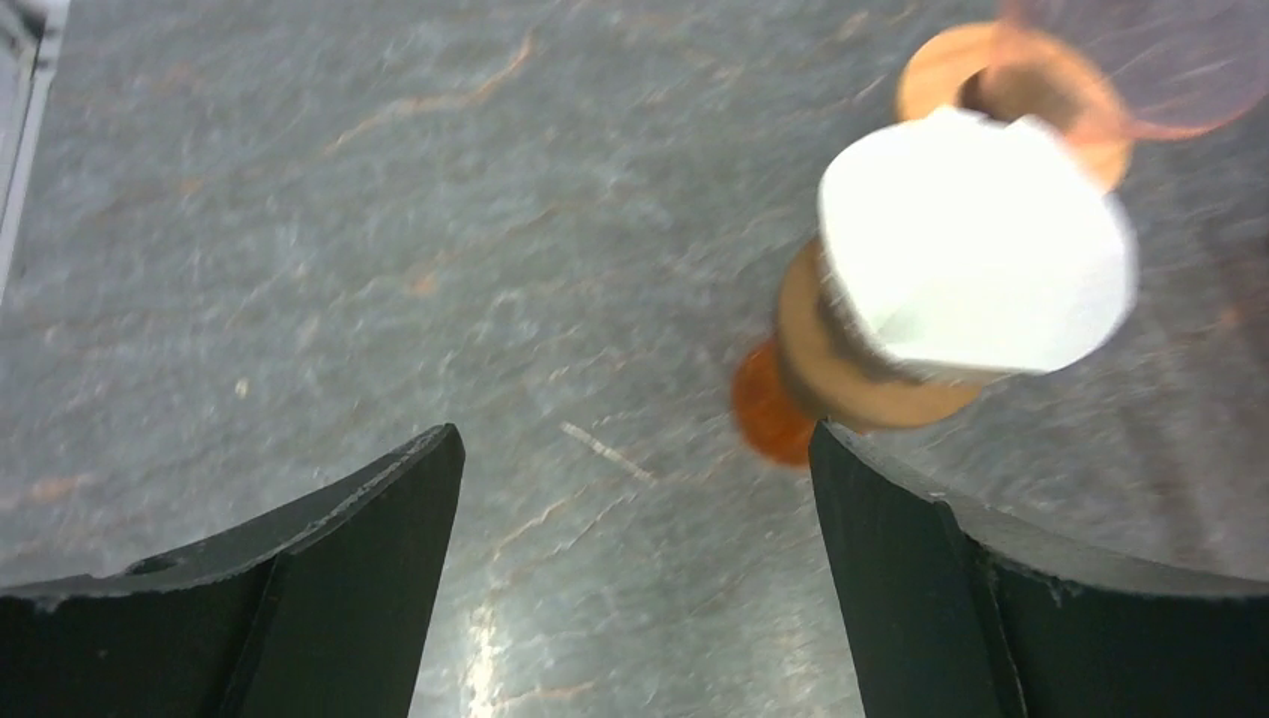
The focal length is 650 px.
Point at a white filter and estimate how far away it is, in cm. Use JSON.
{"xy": [980, 243], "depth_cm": 21.5}
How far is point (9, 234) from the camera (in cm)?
42.3
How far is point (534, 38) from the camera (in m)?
0.505
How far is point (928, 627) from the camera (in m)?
0.089
